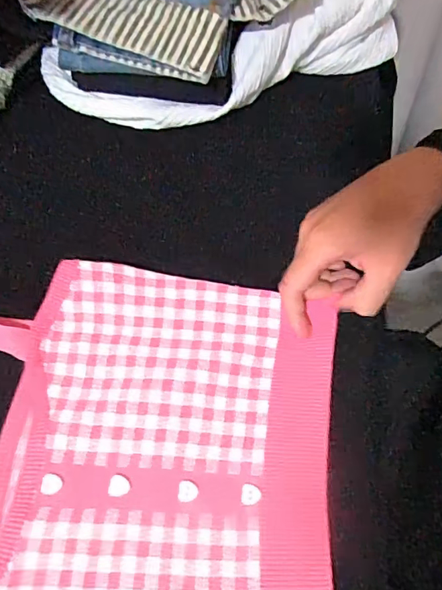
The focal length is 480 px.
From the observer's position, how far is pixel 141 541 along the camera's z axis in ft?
1.01

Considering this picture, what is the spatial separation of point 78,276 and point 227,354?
0.427 feet

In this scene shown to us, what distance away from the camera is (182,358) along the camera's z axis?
1.171ft

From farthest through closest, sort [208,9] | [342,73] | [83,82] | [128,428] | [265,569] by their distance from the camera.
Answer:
1. [342,73]
2. [83,82]
3. [208,9]
4. [128,428]
5. [265,569]

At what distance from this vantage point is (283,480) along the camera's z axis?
0.32 meters

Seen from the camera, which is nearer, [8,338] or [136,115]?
[8,338]

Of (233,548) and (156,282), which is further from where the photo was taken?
(156,282)

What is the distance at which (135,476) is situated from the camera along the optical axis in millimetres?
325

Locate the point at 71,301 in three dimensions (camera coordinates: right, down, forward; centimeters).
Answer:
(-11.3, 0.4, 37.5)

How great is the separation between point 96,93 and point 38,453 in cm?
34.0

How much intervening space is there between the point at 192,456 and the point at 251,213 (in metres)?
0.36

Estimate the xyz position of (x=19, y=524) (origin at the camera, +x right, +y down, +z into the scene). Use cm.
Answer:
(-12.6, 14.5, 31.4)

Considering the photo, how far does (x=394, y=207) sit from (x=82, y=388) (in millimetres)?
258

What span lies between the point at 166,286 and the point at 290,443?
152 millimetres

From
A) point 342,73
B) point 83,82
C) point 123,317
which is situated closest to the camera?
point 123,317

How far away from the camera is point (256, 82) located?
1.566ft

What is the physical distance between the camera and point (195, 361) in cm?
35.4

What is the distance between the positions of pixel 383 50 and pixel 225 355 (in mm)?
406

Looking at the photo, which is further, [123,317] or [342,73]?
[342,73]

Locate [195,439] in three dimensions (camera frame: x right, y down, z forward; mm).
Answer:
(-16, 98, 334)

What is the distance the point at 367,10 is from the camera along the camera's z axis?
0.49 meters

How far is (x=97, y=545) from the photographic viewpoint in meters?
0.31

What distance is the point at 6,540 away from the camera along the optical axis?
311 mm
